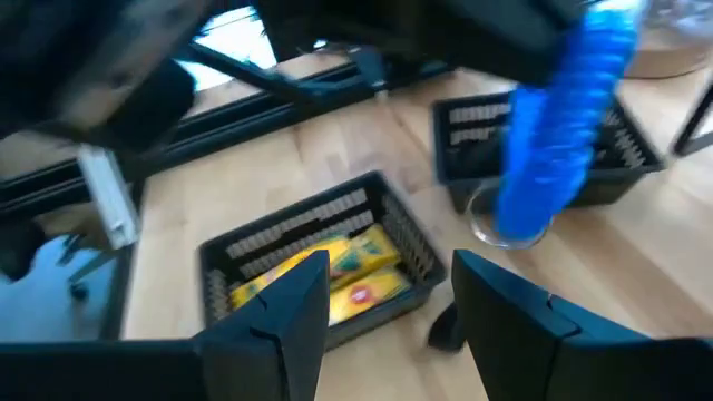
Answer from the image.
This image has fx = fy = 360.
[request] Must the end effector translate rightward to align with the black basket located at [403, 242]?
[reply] yes
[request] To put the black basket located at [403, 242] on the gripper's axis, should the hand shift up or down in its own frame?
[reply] down
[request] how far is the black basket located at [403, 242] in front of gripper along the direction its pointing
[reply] 15.1 cm
